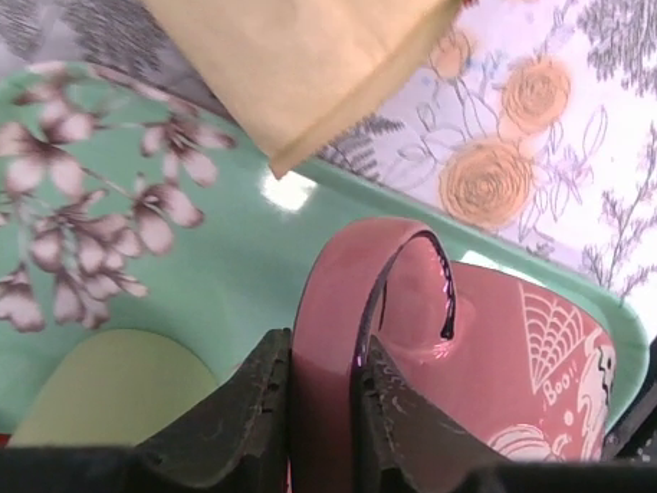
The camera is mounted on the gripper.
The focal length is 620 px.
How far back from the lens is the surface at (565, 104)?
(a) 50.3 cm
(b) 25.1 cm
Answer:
(b)
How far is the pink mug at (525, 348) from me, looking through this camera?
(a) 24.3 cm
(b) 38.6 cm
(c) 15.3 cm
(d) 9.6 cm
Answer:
(c)
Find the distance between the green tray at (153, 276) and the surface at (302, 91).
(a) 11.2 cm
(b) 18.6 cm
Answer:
(a)
